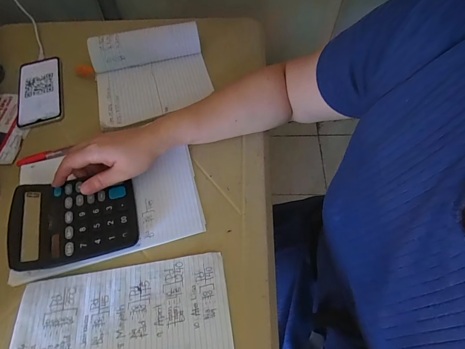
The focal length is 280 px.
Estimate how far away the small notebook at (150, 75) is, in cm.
48.4
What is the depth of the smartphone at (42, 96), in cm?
49.5
